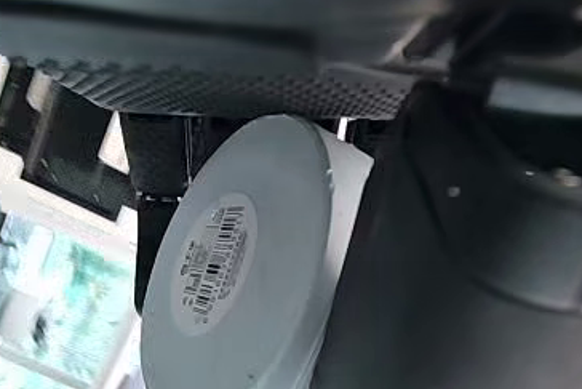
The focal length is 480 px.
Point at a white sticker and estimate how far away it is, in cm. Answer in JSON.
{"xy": [216, 255], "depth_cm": 9.4}
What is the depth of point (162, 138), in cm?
12.7
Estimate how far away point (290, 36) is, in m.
0.05
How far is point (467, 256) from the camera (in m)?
0.05
